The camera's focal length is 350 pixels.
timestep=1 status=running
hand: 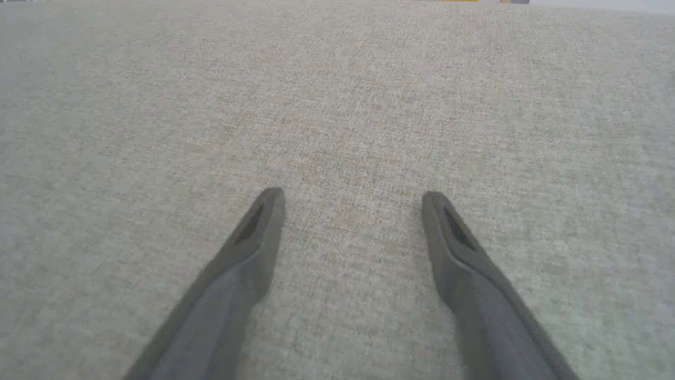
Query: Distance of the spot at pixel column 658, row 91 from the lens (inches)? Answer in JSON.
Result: {"answer_in": 5.6}
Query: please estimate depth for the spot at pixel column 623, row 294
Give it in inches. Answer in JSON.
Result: {"answer_in": 3.3}
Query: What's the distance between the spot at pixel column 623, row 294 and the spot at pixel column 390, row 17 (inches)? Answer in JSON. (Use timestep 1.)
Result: {"answer_in": 7.7}
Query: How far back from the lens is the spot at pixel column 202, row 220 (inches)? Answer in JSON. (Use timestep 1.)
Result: {"answer_in": 4.4}
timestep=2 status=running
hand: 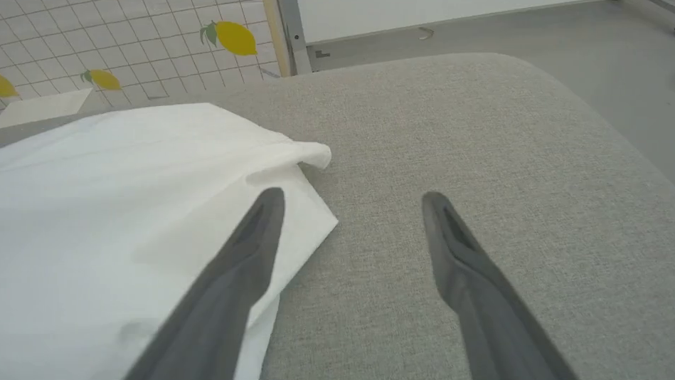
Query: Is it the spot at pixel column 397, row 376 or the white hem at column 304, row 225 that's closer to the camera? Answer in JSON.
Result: {"answer": "spot at pixel column 397, row 376"}
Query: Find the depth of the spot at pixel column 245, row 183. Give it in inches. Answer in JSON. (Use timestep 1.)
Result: {"answer_in": 4.9}
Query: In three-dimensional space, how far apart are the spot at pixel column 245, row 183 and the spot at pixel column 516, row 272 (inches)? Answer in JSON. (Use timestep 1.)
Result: {"answer_in": 3.5}
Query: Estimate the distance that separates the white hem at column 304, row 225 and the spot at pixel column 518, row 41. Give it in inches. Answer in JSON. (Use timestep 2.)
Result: {"answer_in": 44.0}
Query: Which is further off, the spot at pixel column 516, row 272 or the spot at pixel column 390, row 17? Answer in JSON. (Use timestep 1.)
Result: {"answer": "spot at pixel column 390, row 17"}
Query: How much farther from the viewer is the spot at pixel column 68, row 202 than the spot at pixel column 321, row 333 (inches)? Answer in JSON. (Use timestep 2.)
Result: {"answer_in": 1.2}
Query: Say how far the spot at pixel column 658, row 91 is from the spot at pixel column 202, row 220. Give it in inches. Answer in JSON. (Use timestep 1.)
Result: {"answer_in": 7.5}
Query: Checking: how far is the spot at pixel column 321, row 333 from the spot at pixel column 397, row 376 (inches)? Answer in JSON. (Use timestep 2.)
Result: {"answer_in": 1.7}
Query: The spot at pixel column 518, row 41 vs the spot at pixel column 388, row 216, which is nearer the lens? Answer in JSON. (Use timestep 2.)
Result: {"answer": "spot at pixel column 388, row 216"}
